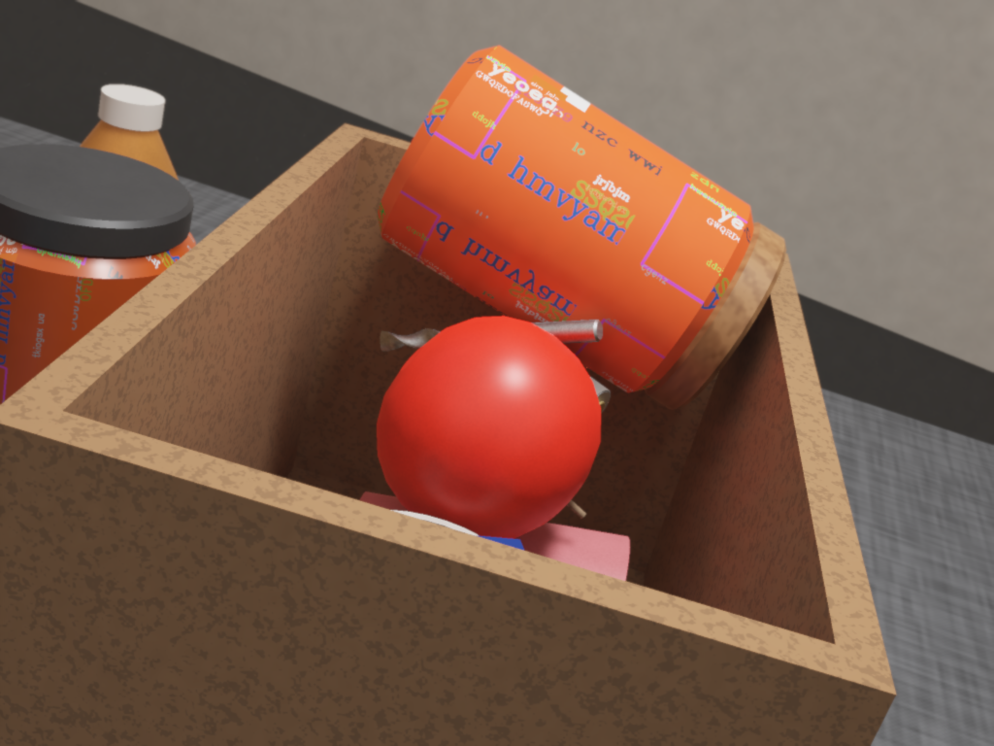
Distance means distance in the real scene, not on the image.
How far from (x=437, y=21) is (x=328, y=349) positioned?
302.6 centimetres

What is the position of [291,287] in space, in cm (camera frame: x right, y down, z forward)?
(-7.8, -3.3, 46.5)

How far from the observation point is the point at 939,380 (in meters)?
2.851

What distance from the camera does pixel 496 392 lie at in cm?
38.9

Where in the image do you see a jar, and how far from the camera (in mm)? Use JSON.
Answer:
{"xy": [580, 227], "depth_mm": 432}

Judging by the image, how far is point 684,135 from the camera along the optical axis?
3192 mm

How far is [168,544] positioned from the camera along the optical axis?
26.4 cm

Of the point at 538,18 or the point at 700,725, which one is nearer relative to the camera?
the point at 700,725

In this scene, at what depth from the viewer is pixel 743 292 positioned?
439mm

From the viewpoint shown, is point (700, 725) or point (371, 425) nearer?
point (700, 725)

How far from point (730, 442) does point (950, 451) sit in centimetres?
42.4

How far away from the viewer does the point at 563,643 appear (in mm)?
260

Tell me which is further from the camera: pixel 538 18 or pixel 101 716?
pixel 538 18

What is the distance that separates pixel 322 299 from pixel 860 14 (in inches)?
105.88

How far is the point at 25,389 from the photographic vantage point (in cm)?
27.2

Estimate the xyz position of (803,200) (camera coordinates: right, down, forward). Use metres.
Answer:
(0.779, -0.438, 3.099)

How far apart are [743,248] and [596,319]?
59 millimetres

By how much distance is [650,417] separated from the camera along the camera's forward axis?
21.74 inches
